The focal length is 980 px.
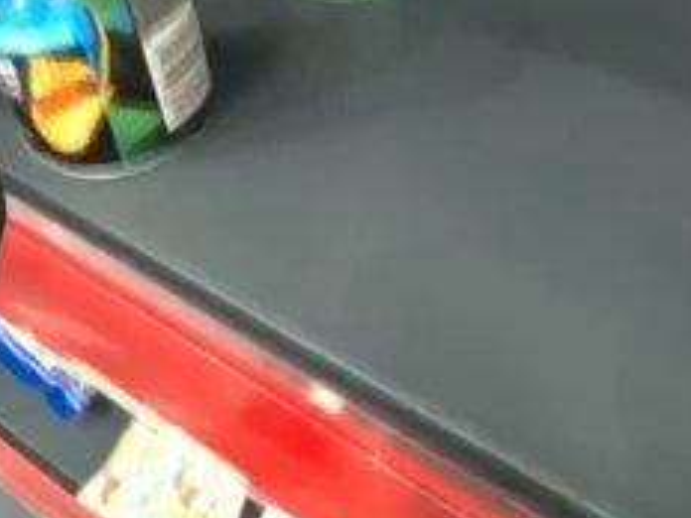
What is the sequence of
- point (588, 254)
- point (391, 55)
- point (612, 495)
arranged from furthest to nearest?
1. point (391, 55)
2. point (588, 254)
3. point (612, 495)

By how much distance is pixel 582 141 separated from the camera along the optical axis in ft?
0.944

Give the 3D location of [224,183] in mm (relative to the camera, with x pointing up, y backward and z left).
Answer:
(22, -291, 37)

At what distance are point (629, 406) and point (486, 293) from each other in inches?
1.80

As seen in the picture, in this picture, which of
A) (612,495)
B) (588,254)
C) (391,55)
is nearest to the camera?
(612,495)

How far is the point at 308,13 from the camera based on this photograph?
344 mm

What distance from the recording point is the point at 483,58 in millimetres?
316

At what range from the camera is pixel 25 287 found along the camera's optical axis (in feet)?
0.988

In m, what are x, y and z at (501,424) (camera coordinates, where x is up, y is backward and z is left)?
(-0.038, -0.231, -0.036)

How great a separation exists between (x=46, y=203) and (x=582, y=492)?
0.581ft

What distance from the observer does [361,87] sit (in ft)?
1.027

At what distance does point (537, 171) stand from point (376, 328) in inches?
2.77

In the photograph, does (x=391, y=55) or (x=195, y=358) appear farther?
(x=391, y=55)

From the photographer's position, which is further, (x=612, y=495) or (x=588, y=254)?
(x=588, y=254)

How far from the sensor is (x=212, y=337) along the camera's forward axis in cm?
25.6

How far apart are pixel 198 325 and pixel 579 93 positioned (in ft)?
0.446

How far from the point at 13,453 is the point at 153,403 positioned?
49.2cm

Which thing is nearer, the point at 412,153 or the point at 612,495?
the point at 612,495

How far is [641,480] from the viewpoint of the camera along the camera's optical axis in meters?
0.219

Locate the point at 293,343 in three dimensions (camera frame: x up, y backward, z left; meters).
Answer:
(-0.022, -0.251, 0.014)

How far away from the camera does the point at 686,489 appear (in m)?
0.216

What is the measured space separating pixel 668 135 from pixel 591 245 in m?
0.048

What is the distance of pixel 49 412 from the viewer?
72.7 cm
